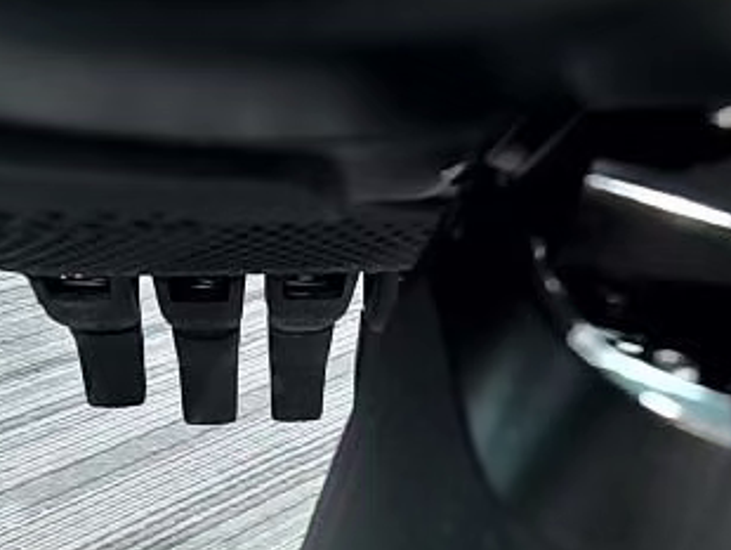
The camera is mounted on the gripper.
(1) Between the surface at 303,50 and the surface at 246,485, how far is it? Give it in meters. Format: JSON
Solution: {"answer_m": 0.591}
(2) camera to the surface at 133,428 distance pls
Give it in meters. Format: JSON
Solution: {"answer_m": 0.580}
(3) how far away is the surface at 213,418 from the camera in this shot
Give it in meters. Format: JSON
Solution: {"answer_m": 0.196}
